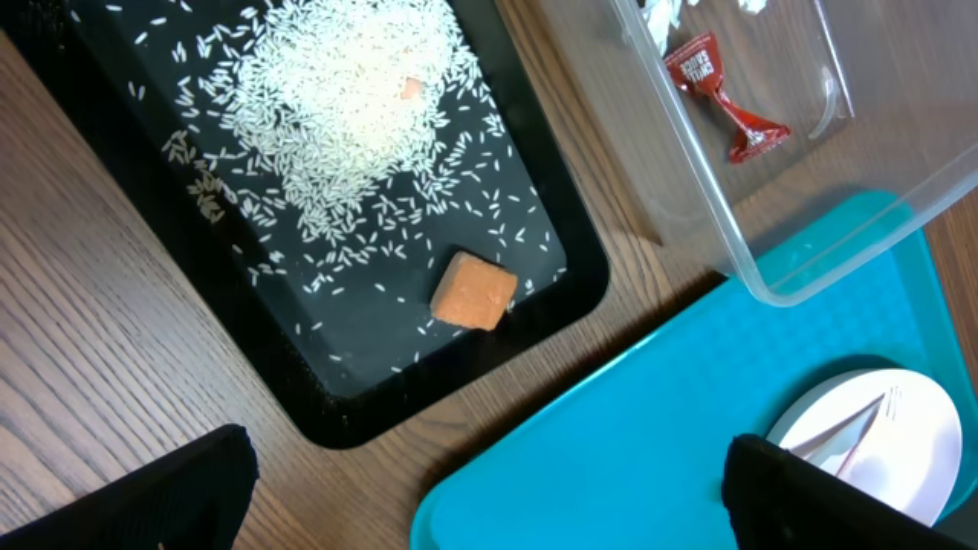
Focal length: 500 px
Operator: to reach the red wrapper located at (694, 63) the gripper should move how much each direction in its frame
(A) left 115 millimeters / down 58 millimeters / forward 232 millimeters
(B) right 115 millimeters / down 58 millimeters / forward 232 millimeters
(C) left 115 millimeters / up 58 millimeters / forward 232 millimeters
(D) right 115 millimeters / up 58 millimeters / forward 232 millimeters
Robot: D
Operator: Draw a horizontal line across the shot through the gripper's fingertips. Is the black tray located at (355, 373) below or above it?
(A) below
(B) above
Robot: B
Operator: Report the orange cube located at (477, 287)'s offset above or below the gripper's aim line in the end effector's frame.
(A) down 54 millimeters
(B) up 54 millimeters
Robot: A
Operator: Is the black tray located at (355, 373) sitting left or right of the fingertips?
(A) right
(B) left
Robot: B
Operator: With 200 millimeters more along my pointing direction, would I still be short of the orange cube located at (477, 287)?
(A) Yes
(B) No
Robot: B
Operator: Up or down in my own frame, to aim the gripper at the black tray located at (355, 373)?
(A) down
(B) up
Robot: A
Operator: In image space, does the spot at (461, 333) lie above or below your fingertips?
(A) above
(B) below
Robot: A
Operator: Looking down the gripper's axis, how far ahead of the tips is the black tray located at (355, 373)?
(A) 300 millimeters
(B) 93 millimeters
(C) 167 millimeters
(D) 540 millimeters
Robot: C
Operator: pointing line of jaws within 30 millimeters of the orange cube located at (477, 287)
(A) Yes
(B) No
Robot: B
